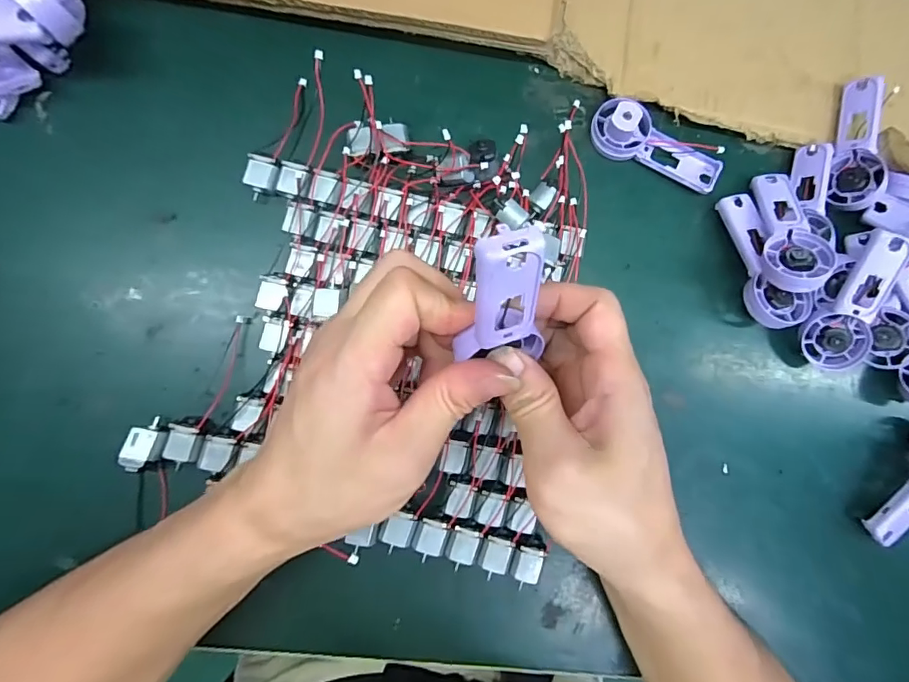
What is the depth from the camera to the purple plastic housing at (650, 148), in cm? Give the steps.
Edges: (592, 118), (722, 169)
Actual size across the view ≈ 9.6 cm
Size in the image = √((722 - 592)² + (169 - 118)²) = 140 px
Focal length ≈ 490 px
Depth = focal length × actual size / size in the image = 490 × 9.6 / 140 = 33.6 cm
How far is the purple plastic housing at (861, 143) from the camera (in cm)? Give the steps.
Edges: (873, 76), (854, 211)
Actual size across the view ≈ 9.4 cm
Size in the image = √((873 - 854)² + (211 - 76)²) = 136 px
Depth = focal length × actual size / size in the image = 490 × 9.4 / 136 = 33.9 cm
